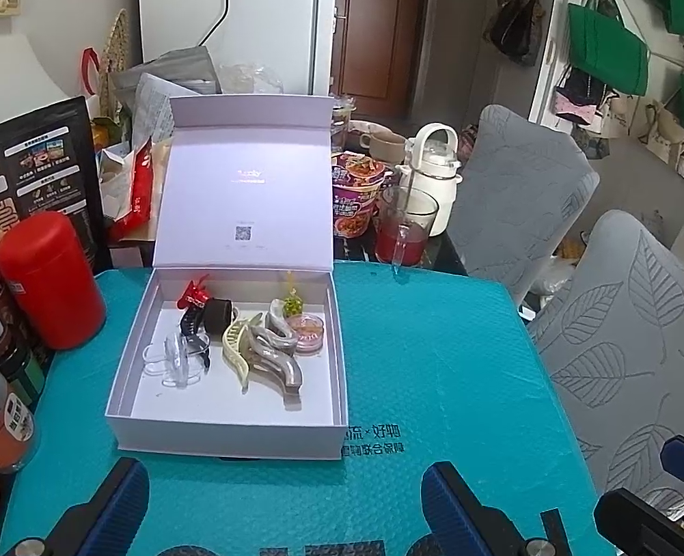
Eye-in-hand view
Query: Which sits further from the lens, the small pink tin near (307, 329) or the open lavender box near (147, 428)? Reply in plain English.
Result: Of the open lavender box near (147, 428) and the small pink tin near (307, 329), the camera is farther from the small pink tin.
Query: The red bow near (193, 296) or the red canister near (51, 278), farther from camera? Reply in plain English.
Result: Comparing the red bow near (193, 296) with the red canister near (51, 278), the object at greater depth is the red bow.
Query: Depth of the white kettle near (434, 169) from the viewer? Reply in plain English.
Result: The camera depth at the white kettle near (434, 169) is 65.7 centimeters.
Query: From this vantage point, how far off is the noodle cup near (355, 196)? Reply in plain English.
Result: From the lens, the noodle cup near (355, 196) is about 63.9 centimeters away.
Query: The small pink tin near (307, 329) and the red bow near (193, 296): distance? Reply in plain English.
Result: The real-world distance between the small pink tin near (307, 329) and the red bow near (193, 296) is approximately 14.1 centimeters.
Query: the depth at the teal padded mailer near (420, 380)? Reply in plain English.
Result: The image puts the teal padded mailer near (420, 380) at a depth of 46.7 centimeters.
Query: Work out which of pixel (607, 177) and pixel (42, 516) is closer to the camera. Reply in plain English.
Result: For pixel (607, 177) versus pixel (42, 516), closer to the camera is pixel (42, 516).
